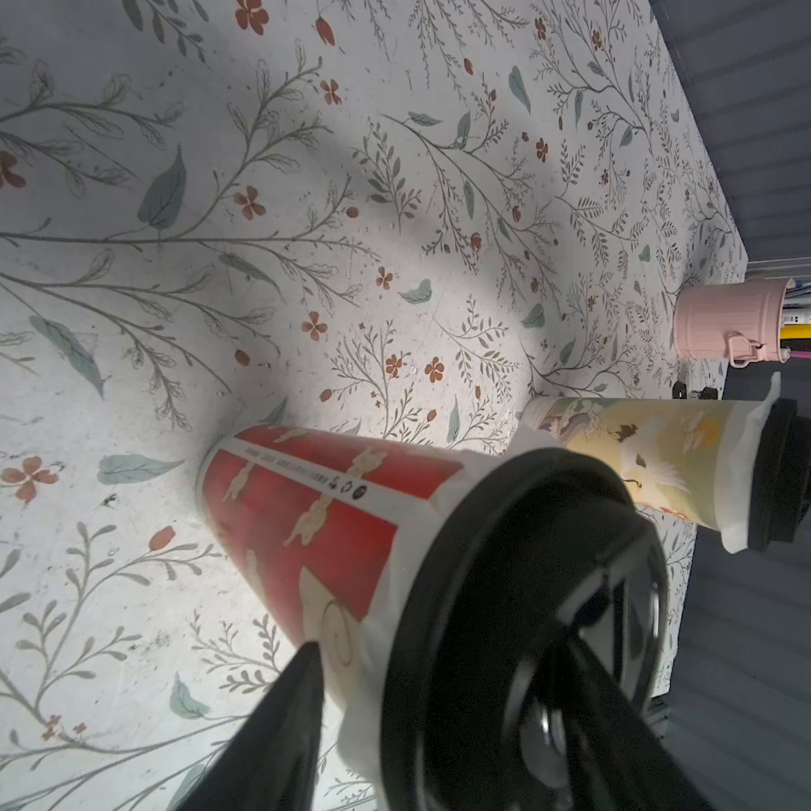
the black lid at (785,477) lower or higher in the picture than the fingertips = higher
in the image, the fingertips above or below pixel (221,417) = below
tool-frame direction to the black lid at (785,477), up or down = down
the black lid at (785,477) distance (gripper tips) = 251 mm
